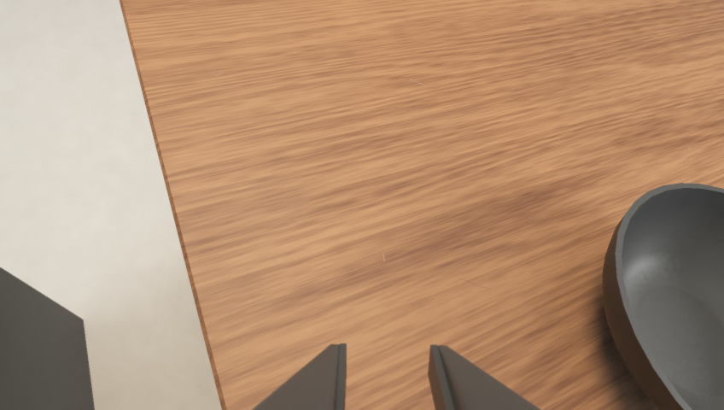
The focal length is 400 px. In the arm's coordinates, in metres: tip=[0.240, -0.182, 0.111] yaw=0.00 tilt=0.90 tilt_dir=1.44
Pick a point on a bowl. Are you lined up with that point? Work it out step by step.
Bowl: at (670, 295)
Spot straight below the gripper: (358, 380)
Offset right in the picture ≈ 0.173 m
Offset up in the picture ≈ 0.047 m
Picture right, in the arm's axes = (cos(yaw), sin(yaw)) = (cos(0.00), sin(0.00)) = (1.000, 0.000)
Picture up, in the arm's axes = (-sin(yaw), cos(yaw)) = (0.000, 1.000)
Move = offset right * picture right + offset up * picture up = 0.173 * (1.000, 0.000) + 0.047 * (0.000, 1.000) = (0.173, 0.047) m
Goal = tip + move = (0.240, -0.182) + (0.173, 0.047) = (0.413, -0.135) m
Length of the move = sqrt(0.173^2 + 0.047^2) = 0.179 m
Lined up (within 0.02 m)? 0.179 >= 0.02, so no
